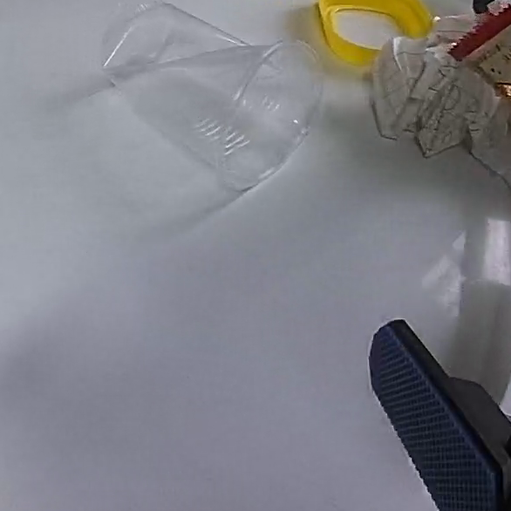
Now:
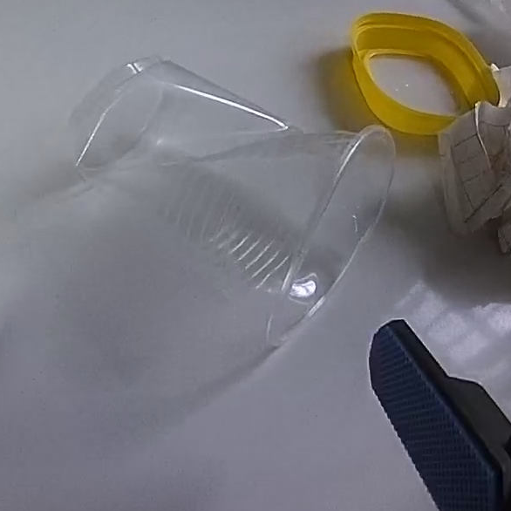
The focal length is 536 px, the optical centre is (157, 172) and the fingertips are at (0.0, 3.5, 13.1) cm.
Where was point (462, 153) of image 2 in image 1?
[385, 73]
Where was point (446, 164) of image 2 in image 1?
[376, 83]
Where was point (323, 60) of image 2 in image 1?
[297, 13]
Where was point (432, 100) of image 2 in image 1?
[380, 42]
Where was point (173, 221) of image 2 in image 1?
[169, 113]
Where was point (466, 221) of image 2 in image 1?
[391, 126]
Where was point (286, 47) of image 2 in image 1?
[271, 4]
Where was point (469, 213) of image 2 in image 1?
[393, 120]
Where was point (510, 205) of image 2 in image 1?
[422, 111]
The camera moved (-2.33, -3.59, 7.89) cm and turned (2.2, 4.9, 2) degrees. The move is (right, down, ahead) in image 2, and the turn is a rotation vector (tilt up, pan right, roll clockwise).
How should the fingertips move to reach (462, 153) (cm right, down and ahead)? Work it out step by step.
In image 1: (385, 73)
Lens distortion: too large to triangulate
Depth by eye ≈ 17.4 cm
Right of the camera ≈ 11.2 cm
Down from the camera ≈ -0.7 cm
From the fingertips = (right, down, depth) - fingertips = (11.2, -0.7, 17.4) - (0.0, 3.5, 13.1) = (11.2, -4.2, 4.3) cm
Would the fingertips close on that exact spot? no
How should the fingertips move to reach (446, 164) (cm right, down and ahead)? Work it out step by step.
In image 1: (376, 83)
Lens distortion: too large to triangulate
Depth by eye ≈ 18.2 cm
Right of the camera ≈ 11.0 cm
Down from the camera ≈ -0.3 cm
From the fingertips = (right, down, depth) - fingertips = (11.0, -0.3, 18.2) - (0.0, 3.5, 13.1) = (11.0, -3.8, 5.1) cm
Would the fingertips close on that exact spot? no
